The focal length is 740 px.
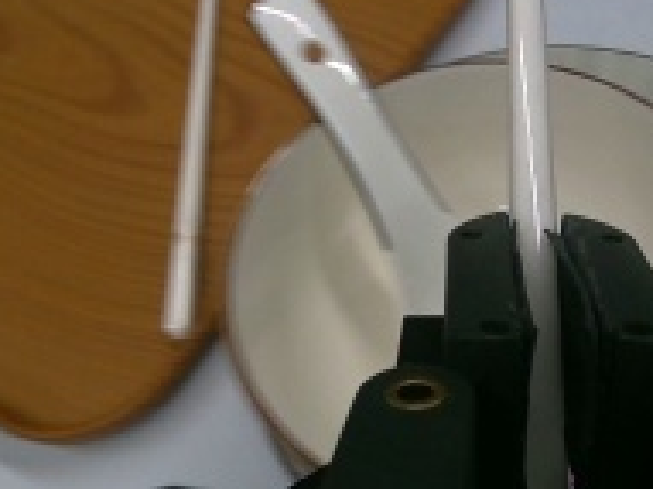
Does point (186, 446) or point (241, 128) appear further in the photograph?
point (241, 128)

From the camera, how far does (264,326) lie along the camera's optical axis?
163mm

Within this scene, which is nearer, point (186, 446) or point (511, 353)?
point (511, 353)

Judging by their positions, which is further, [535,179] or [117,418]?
[117,418]

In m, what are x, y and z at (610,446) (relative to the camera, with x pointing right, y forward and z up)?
(0.030, 0.075, -0.022)

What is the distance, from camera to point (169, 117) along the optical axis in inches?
11.66

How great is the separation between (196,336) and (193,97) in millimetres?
106

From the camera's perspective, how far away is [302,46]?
184 millimetres

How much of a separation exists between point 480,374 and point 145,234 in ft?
0.674

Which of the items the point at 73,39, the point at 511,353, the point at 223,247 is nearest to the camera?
the point at 511,353

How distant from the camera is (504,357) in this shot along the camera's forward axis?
3.00 inches

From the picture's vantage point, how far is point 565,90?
0.181m

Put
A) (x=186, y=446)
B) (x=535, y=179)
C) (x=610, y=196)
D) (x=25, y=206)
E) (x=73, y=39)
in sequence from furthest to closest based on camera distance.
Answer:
(x=73, y=39)
(x=25, y=206)
(x=186, y=446)
(x=610, y=196)
(x=535, y=179)

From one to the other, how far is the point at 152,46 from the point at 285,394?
210 millimetres

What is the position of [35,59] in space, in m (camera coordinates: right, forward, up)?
(-0.114, 0.326, 0.074)

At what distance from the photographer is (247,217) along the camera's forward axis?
174 mm

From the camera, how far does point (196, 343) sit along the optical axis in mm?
236

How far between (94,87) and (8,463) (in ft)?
0.483

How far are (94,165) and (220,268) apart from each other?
0.070 meters

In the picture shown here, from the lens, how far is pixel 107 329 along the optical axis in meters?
0.248

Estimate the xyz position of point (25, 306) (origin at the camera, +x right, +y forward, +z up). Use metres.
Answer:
(-0.094, 0.260, -0.020)

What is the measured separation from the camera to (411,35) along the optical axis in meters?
0.300

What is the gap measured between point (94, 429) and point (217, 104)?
130mm
